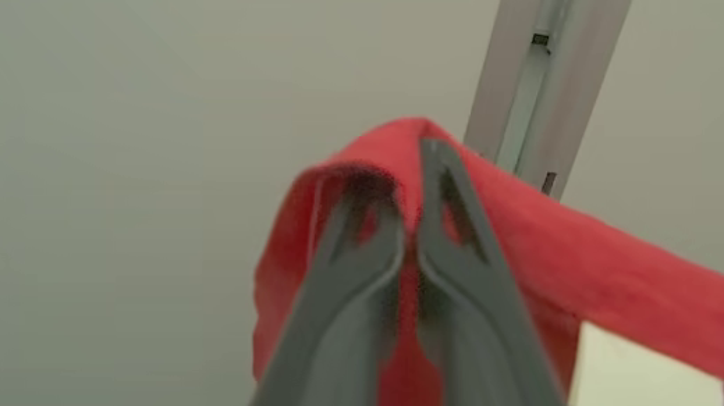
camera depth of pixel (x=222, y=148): 0.46 m
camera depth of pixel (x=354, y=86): 0.45 m
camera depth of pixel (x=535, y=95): 0.47 m
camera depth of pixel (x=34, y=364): 0.54 m
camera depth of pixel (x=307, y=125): 0.46 m
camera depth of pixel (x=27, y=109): 0.43 m
